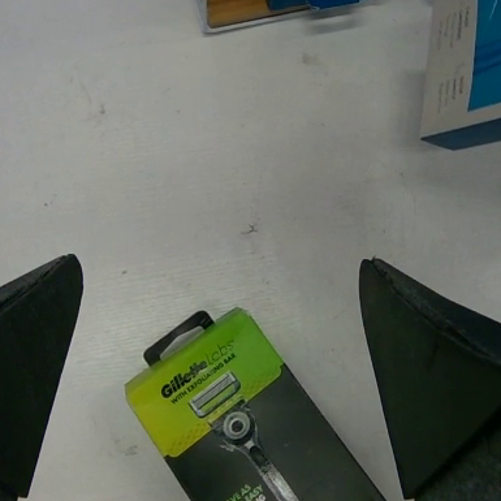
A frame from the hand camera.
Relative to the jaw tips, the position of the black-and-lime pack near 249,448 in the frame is lower.
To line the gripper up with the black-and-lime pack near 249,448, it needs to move 1.1 centimeters to the right.
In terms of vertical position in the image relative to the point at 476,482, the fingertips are further up.
